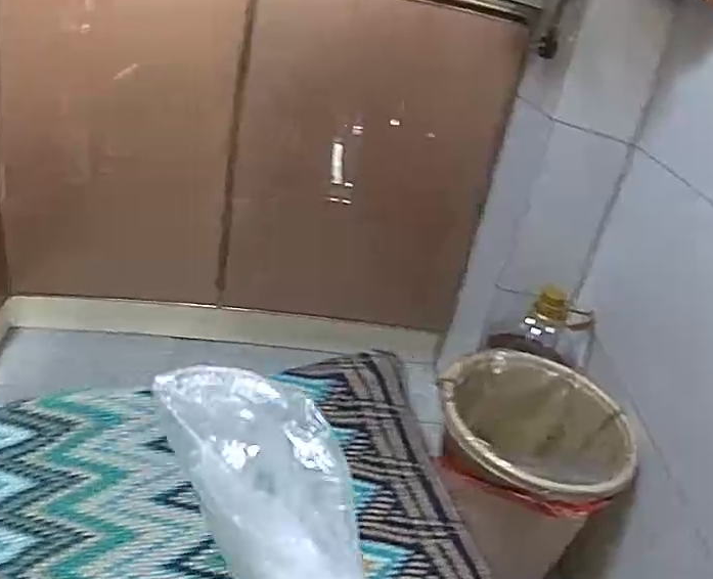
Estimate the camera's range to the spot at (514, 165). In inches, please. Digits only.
40.0
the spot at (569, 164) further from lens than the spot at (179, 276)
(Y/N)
N.
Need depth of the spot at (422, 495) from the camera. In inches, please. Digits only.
13.7
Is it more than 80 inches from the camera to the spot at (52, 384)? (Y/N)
N.
